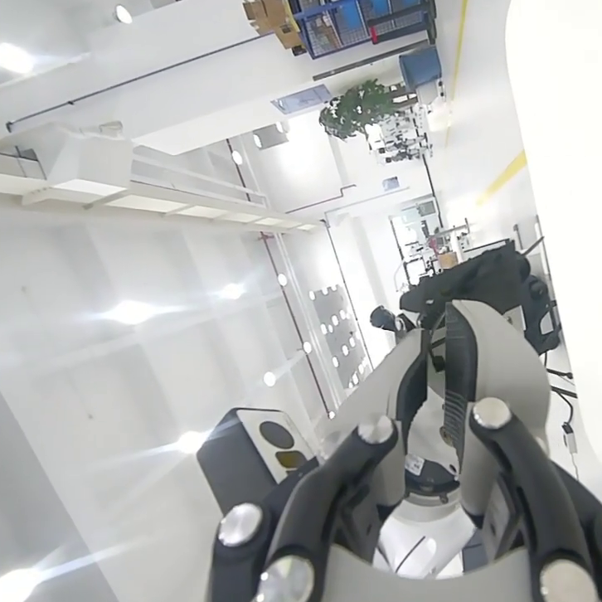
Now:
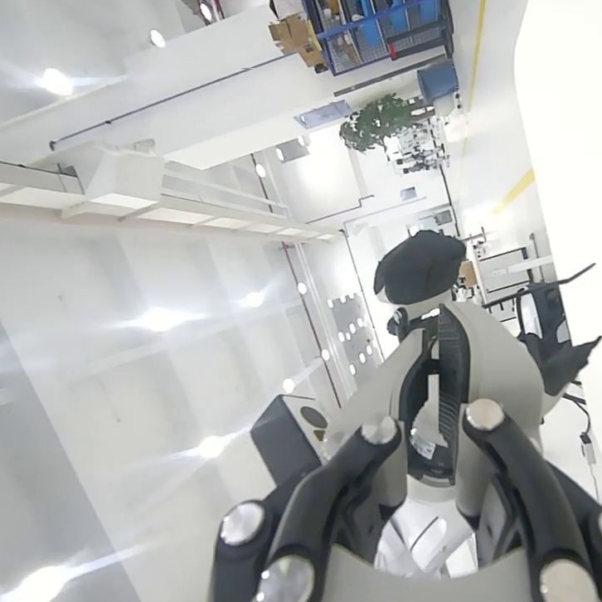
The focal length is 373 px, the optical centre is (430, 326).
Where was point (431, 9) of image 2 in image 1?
out of view
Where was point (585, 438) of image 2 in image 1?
[567, 427]
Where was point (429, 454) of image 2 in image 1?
[416, 470]
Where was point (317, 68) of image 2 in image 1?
[295, 50]
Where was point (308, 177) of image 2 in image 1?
[287, 164]
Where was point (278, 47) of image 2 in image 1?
[253, 27]
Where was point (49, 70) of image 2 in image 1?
[4, 45]
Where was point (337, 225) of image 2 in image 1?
[318, 215]
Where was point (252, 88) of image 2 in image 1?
[226, 69]
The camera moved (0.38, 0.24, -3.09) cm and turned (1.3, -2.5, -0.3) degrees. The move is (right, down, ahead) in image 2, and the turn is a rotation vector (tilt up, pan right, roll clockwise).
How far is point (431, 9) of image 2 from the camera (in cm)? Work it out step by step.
Match in image 1: out of view, so can't triangulate
Depth: about 409.4 cm
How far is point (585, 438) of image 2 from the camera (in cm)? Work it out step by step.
Match in image 1: (567, 427)
Lens distortion: small
With the camera's turn undone = (567, 427) rotated by (-1.3, 2.5, 0.3) degrees = (586, 439)
Disparity in x = 586 - 585 = 1 px, too small to triangulate
Depth: about 345.9 cm
